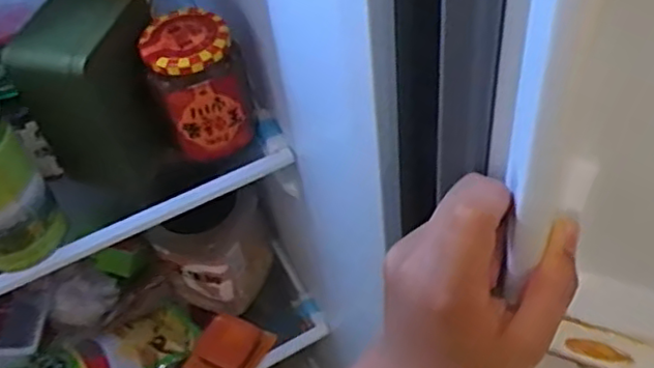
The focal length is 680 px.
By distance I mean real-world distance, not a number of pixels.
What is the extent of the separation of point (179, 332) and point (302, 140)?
0.275 metres

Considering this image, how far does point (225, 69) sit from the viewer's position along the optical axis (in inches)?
19.68

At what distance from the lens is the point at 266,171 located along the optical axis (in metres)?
0.571

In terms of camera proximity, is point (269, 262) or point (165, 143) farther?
point (269, 262)

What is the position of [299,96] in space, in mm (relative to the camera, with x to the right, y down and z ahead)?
(-27, -86, 670)

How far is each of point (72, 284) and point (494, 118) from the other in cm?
60.0

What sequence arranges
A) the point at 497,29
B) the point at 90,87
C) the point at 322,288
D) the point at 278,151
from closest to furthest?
the point at 497,29 < the point at 90,87 < the point at 278,151 < the point at 322,288

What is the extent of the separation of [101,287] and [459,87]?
1.846ft

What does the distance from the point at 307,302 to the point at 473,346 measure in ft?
1.801

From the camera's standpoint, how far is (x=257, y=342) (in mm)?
793

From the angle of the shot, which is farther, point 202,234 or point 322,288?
point 322,288

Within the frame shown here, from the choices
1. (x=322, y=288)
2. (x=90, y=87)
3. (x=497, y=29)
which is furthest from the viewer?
(x=322, y=288)

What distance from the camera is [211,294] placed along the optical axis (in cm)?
79.9

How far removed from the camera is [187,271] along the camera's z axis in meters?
0.754

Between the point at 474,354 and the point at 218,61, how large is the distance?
29.3 centimetres

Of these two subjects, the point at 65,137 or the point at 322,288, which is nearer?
the point at 65,137

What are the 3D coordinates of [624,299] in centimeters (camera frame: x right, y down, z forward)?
(15.4, 6.0, 34.8)

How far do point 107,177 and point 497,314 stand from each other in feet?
1.338

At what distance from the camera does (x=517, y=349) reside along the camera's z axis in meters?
0.280

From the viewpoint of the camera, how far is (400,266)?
28.3 cm

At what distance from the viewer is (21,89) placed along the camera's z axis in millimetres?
494

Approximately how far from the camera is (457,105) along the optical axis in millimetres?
271

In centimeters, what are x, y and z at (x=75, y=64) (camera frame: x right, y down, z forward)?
(-16.3, -7.8, 45.0)
